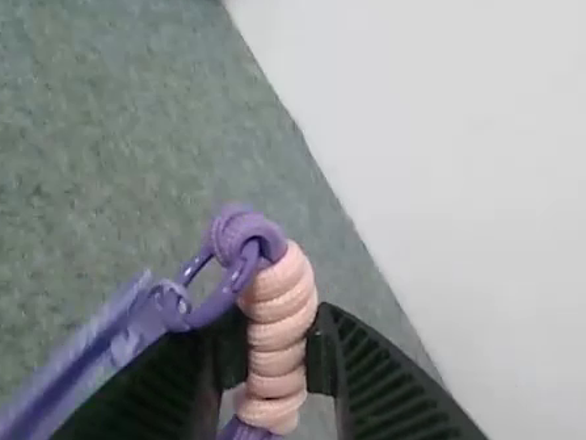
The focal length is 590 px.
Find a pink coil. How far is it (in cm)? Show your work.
Location: (273, 318)
Opposite edges: (261, 427), (286, 245)
Apparent size = √((286 - 261)² + (427 - 245)²) = 184 px
Physical size ≈ 4.0 cm
Depth = focal length × physical size / apparent size = 590 × 4.0 / 184 = 12.8 cm
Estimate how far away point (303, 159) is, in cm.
54.4
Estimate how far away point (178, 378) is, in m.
0.105
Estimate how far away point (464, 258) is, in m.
0.494
